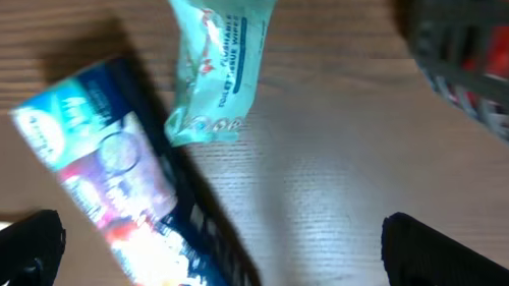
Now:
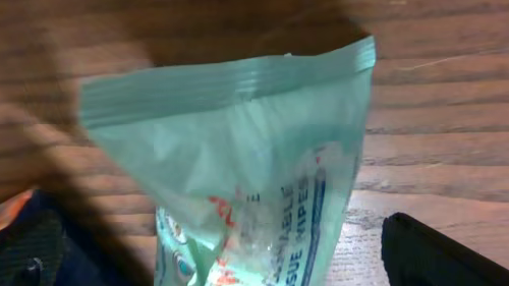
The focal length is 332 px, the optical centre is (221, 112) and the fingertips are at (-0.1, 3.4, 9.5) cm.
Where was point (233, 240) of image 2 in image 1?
[209, 35]
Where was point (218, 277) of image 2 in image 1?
[203, 66]
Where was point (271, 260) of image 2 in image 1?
[222, 46]
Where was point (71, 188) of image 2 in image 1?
[135, 59]
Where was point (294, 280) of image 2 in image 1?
[233, 64]
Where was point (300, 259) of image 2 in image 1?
[236, 54]
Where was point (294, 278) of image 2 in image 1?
[233, 63]
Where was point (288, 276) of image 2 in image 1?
[230, 60]
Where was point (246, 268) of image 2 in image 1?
[214, 55]
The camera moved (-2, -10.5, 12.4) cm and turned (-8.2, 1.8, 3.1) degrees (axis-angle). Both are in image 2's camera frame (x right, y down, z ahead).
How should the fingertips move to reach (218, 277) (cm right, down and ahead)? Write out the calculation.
In image 1: (203, 66)
Lens distortion: small
Without the rotation = (203, 66) rotated by (8.2, -1.8, -3.1) degrees = (188, 17)
Disparity in y = 17 - 277 = -260 px
Pixels from centre = 17 - 112 = -95 px
Depth = (focal length * move down - pixels from centre * move ahead) / disparity = (332 * (-10.5) - (-95) * 12.4) / (-260) = (-3486 - (-1178)) / (-260) = -2308 / (-260) = 8.9 cm
Right of the camera = (x - centre x) * depth / focal length = (218 - 221) * 8.9 / 332 = -0.1 cm
Down from the camera = (y - centre y) * depth / focal length = (277 - 112) * 8.9 / 332 = 4.4 cm
From the fingertips = (right, down, depth) - fingertips = (-0.1, 4.4, 8.9) - (-0.1, 3.4, 9.5) = (0.0, 1.0, -0.6) cm
Would closing now pinch that exact spot? yes
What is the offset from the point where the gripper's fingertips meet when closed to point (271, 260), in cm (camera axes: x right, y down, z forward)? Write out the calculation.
In image 1: (222, 46)
Lens distortion: small
Without the rotation = (222, 46) rotated by (8.2, -1.8, -3.1) degrees = (206, -5)
Disparity in y = -5 - 260 = -265 px
Pixels from centre = -5 - 112 = -117 px
Depth = (focal length * move down - pixels from centre * move ahead) / disparity = (332 * (-10.5) - (-117) * 12.4) / (-265) = (-3486 - (-1450.8)) / (-265) = -2035.2 / (-265) = 7.7 cm
Right of the camera = (x - centre x) * depth / focal length = (271 - 221) * 7.7 / 332 = 1.2 cm
Down from the camera = (y - centre y) * depth / focal length = (260 - 112) * 7.7 / 332 = 3.4 cm
From the fingertips = (right, down, depth) - fingertips = (1.2, 3.4, 7.7) - (-0.1, 3.4, 9.5) = (1.3, 0.0, -1.8) cm
Would closing now pinch that exact spot? yes
